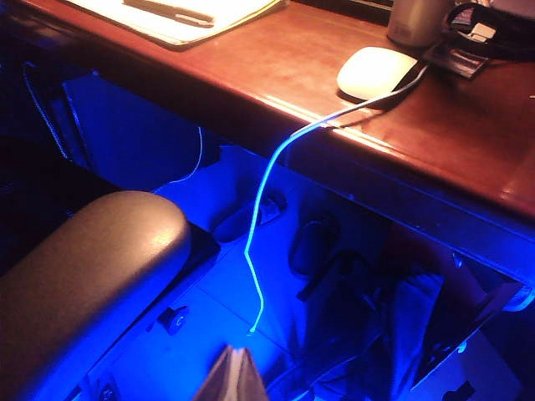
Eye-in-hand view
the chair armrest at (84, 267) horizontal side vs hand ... left
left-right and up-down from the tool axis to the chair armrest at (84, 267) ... left 0.128 m, then down 0.095 m
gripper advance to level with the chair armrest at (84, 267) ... 0.150 m
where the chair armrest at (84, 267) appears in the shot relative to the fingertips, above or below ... above
